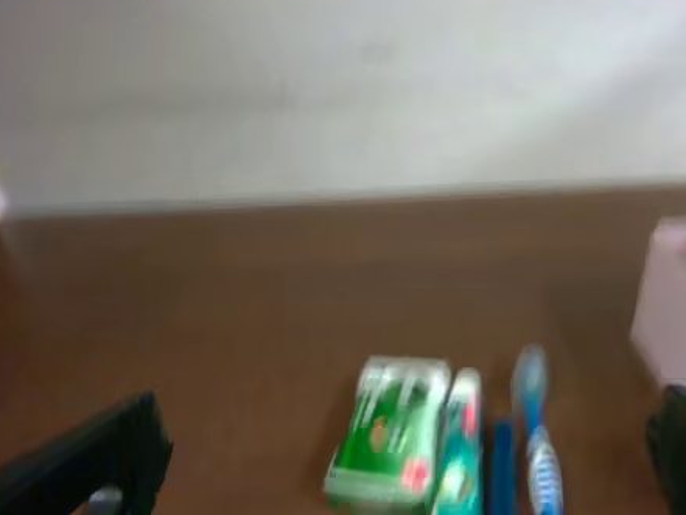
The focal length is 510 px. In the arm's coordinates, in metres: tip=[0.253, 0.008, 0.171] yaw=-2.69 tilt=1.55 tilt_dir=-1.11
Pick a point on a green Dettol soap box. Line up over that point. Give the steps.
Green Dettol soap box: at (383, 467)
Spot straight below the gripper: below the picture
Offset right in the picture ≈ -0.023 m
Offset up in the picture ≈ 0.110 m
Picture right, in the arm's axes = (cos(yaw), sin(yaw)) = (cos(-2.69), sin(-2.69)) = (-0.900, -0.436)
Picture up, in the arm's axes = (-sin(yaw), cos(yaw)) = (0.436, -0.900)
Move = offset right × picture right + offset up × picture up = -0.023 × (-0.900, -0.436) + 0.110 × (0.436, -0.900) = (0.069, -0.089) m
Target = tip + move = (0.253, 0.008) + (0.069, -0.089) = (0.322, -0.081) m
Distance to move = √(0.069² + (-0.089)²) = 0.113 m
Lined up to begin with (within 0.02 m)? 0.113 ≥ 0.02, so no
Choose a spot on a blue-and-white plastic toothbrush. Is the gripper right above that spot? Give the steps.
Blue-and-white plastic toothbrush: at (531, 364)
Spot straight below the gripper: below the picture
Offset right in the picture ≈ 0.070 m
Offset up in the picture ≈ 0.187 m
Picture right, in the arm's axes = (cos(yaw), sin(yaw)) = (cos(-2.69), sin(-2.69)) = (-0.900, -0.436)
Picture up, in the arm's axes = (-sin(yaw), cos(yaw)) = (0.436, -0.900)
Move = offset right × picture right + offset up × picture up = 0.070 × (-0.900, -0.436) + 0.187 × (0.436, -0.900) = (0.019, -0.199) m
Target = tip + move = (0.253, 0.008) + (0.019, -0.199) = (0.272, -0.191) m
Distance to move = √(0.019² + (-0.199)²) = 0.200 m
Lined up (within 0.02 m)? 0.200 ≥ 0.02, so no
